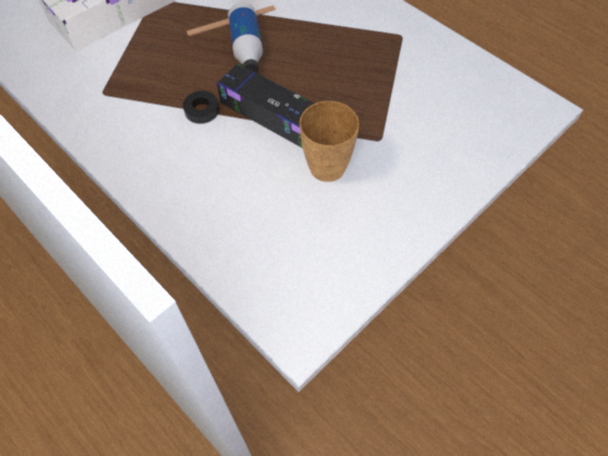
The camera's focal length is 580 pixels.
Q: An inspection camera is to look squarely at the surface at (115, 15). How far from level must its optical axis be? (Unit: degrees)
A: 0°
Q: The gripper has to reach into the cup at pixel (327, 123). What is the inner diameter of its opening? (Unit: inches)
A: 3.6 in
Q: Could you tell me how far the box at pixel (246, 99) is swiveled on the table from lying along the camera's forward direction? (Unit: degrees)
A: 54°
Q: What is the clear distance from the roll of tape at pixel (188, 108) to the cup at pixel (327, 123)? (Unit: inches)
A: 7.9 in
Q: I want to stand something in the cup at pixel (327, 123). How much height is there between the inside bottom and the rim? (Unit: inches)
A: 4.6 in
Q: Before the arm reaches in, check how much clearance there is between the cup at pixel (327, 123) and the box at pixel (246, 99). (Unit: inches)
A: 0.4 in
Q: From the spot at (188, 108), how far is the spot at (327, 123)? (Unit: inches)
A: 10.7 in
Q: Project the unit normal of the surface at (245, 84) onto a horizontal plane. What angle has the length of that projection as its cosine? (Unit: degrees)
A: 90°
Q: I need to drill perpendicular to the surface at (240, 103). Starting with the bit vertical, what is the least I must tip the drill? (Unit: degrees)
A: 90°
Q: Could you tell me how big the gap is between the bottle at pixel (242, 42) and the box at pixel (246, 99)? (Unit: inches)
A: 0.4 in
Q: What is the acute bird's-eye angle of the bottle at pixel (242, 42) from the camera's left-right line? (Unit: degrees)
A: 81°
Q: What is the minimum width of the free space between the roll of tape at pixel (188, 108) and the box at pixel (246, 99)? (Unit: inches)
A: 0.2 in
